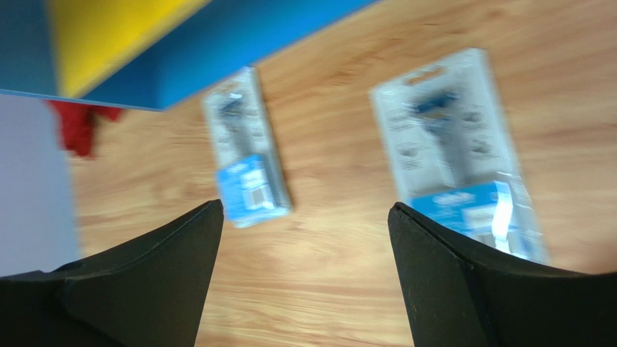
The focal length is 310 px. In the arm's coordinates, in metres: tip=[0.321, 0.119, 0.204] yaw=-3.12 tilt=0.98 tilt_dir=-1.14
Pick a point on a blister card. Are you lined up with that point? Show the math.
Blister card: at (449, 146)
Going straight down, the gripper lands at: (402, 185)
Offset right in the picture: about 0.044 m
Offset up in the picture: about 0.038 m
Picture right, in the arm's axes = (cos(yaw), sin(yaw)) = (cos(-3.12), sin(-3.12)) = (-1.000, -0.022)
Picture up, in the arm's axes = (-sin(yaw), cos(yaw)) = (0.022, -1.000)
Move = offset right * picture right + offset up * picture up = 0.044 * (-1.000, -0.022) + 0.038 * (0.022, -1.000) = (-0.043, -0.039) m
New position = tip + move = (0.321, 0.119) + (-0.043, -0.039) = (0.278, 0.080) m
Length of the move = sqrt((-0.043)^2 + (-0.039)^2) = 0.058 m
Lined up (within 0.02 m)? 0.058 >= 0.02, so no
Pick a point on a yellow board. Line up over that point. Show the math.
Yellow board: at (106, 30)
Going straight down, the gripper lands at: (402, 185)
Offset right in the picture: about -0.273 m
Offset up in the picture: about 0.167 m
Picture right, in the arm's axes = (cos(yaw), sin(yaw)) = (cos(-3.12), sin(-3.12)) = (-1.000, -0.022)
Picture up, in the arm's axes = (-sin(yaw), cos(yaw)) = (0.022, -1.000)
Move = offset right * picture right + offset up * picture up = -0.273 * (-1.000, -0.022) + 0.167 * (0.022, -1.000) = (0.277, -0.161) m
New position = tip + move = (0.321, 0.119) + (0.277, -0.161) = (0.598, -0.042) m
Length of the move = sqrt(0.277^2 + (-0.161)^2) = 0.320 m
Lined up to begin with (within 0.02 m)? 0.320 >= 0.02, so no
